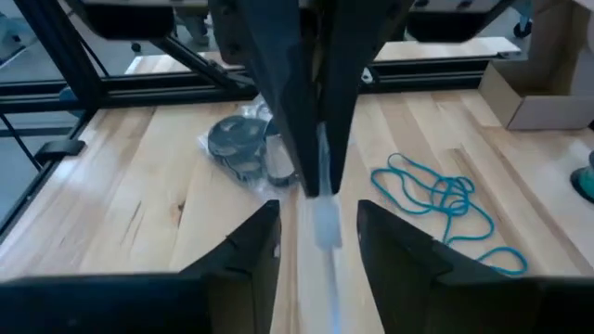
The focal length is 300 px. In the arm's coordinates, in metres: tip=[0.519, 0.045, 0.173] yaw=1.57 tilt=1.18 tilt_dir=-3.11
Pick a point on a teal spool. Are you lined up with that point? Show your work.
Teal spool: pixel (582, 176)
Spot straight below the gripper: (325, 216)
Gap right in the image ~ 0.302 m
Gap up in the image ~ 0.170 m
Image right, in the arm's axes = (cos(yaw), sin(yaw)) = (cos(1.57), sin(1.57)) = (0.001, 1.000)
Image up, in the arm's axes = (-sin(yaw), cos(yaw)) = (-1.000, 0.001)
Move = gap right * image right + gap up * image up = 0.302 * (0.001, 1.000) + 0.170 * (-1.000, 0.001) = (-0.170, 0.302) m
New position = tip + move = (0.519, 0.045) + (-0.170, 0.302) = (0.349, 0.347) m
Length of the move = sqrt((-0.170)**2 + 0.302**2) = 0.347 m
Lined up (within 0.02 m)? 0.347 >= 0.02, so no
